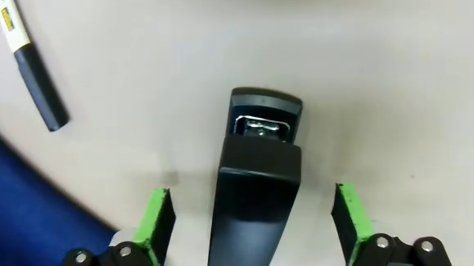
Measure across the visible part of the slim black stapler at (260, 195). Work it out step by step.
Physical size ~ 3.1 cm
Endpoints: (215, 190), (294, 200)
Size in the image = sqrt((294 - 215)**2 + (200 - 190)**2) = 80 px
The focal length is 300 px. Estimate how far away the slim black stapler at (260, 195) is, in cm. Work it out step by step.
Distance = focal length * physical size / size in the image = 300 * 3.1 / 80 = 11.6 cm
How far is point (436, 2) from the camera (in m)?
0.11
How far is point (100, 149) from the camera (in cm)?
15.7
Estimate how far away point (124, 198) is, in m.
0.17
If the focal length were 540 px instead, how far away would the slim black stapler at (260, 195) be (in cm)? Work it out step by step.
Distance = focal length * physical size / size in the image = 540 * 3.1 / 80 = 20.9 cm
